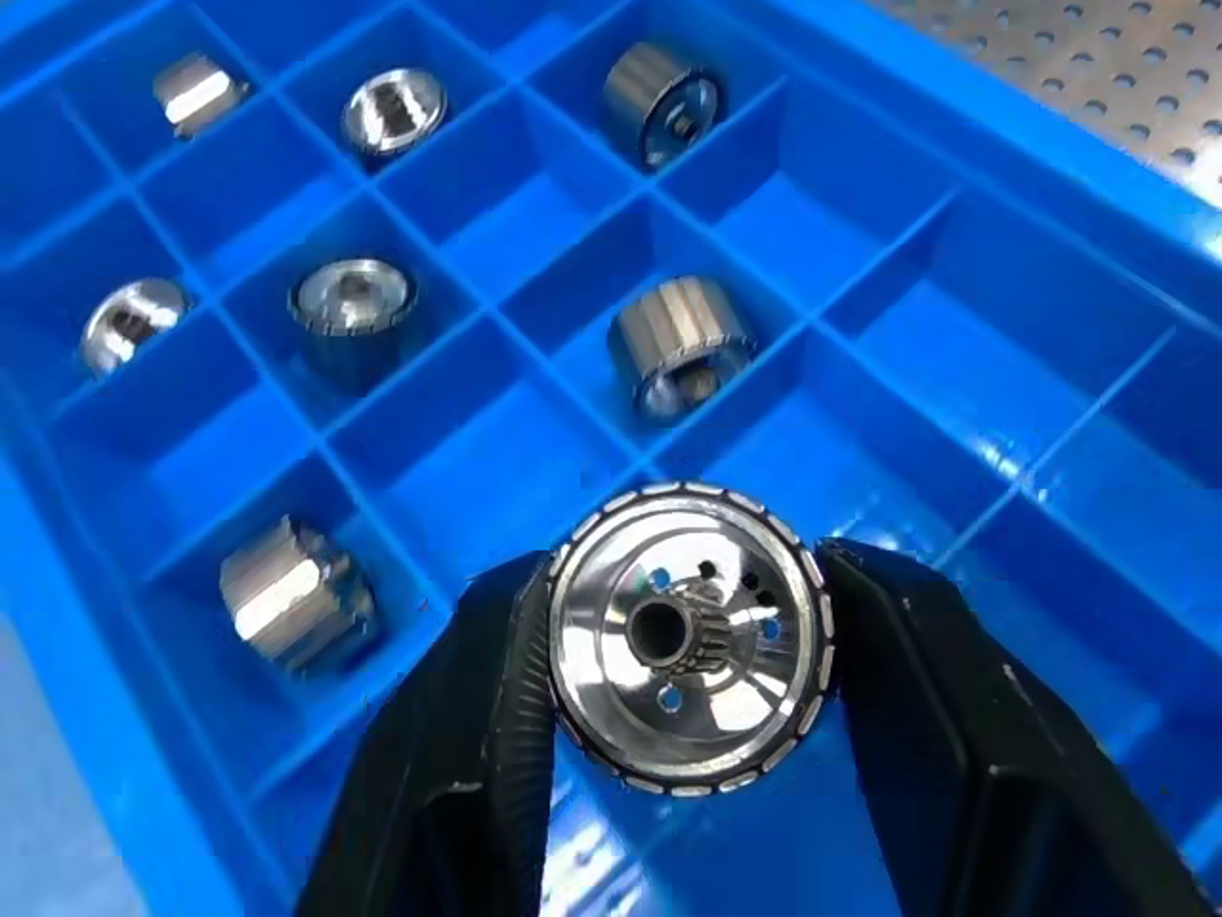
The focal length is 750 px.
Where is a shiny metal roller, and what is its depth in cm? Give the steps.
Pixel: (680, 342)
Endpoints: (625, 380), (734, 309)
Size in the image = √((734 − 625)² + (380 − 309)²) = 130 px
True size ≈ 3.1 cm
Distance from the camera = focal length × true size / size in the image = 750 × 3.1 / 130 = 17.9 cm
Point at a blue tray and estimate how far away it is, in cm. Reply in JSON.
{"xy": [982, 390], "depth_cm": 19.0}
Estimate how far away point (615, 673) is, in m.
0.098
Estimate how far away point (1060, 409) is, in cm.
18.5
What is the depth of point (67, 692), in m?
0.137
